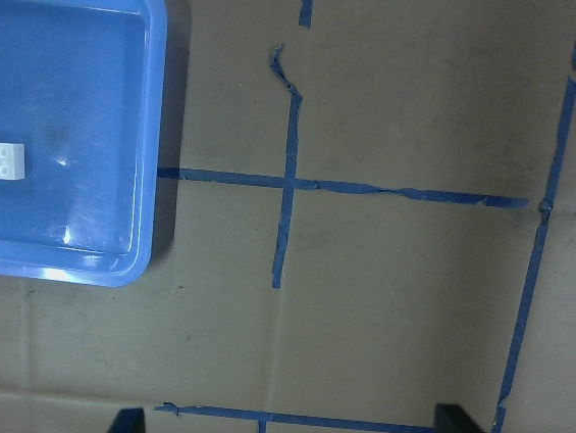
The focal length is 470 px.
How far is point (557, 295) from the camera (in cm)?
44.8
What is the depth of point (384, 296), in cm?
45.2
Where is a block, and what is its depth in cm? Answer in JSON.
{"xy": [1, 160], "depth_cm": 41.5}
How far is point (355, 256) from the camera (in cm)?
44.5
